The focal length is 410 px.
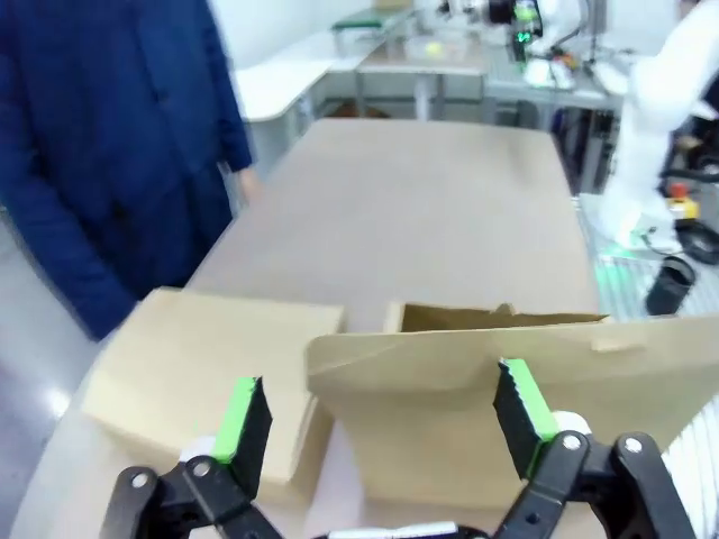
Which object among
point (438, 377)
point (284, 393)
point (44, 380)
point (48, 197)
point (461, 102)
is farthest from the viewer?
point (461, 102)

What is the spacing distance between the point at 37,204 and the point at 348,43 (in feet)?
7.380

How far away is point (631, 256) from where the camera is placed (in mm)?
726

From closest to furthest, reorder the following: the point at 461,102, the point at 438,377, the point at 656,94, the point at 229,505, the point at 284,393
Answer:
the point at 229,505, the point at 438,377, the point at 284,393, the point at 656,94, the point at 461,102

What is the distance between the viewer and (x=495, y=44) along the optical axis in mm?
2461

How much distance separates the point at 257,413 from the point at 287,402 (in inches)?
8.56

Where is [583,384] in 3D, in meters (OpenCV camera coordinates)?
(0.099, 0.048, 0.157)

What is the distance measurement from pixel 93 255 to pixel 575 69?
2.326 m

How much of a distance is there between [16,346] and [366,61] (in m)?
2.457

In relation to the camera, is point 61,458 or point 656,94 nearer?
point 61,458

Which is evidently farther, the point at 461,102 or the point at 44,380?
the point at 461,102

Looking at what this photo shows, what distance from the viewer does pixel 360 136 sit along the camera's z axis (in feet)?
2.964

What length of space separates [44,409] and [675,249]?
89.85 inches

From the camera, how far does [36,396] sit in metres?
1.390

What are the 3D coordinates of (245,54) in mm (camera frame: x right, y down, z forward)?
(-715, -1390, 2238)

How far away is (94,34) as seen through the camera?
0.371 m

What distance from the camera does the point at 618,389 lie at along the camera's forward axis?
15.6 centimetres

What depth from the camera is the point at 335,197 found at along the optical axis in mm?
717

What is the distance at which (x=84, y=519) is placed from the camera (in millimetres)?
315

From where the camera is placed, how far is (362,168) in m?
0.786

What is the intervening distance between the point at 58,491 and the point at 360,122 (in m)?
0.960

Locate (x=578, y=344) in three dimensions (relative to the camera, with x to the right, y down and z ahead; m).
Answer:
(0.089, 0.028, 0.147)

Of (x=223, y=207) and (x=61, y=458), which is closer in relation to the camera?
(x=61, y=458)
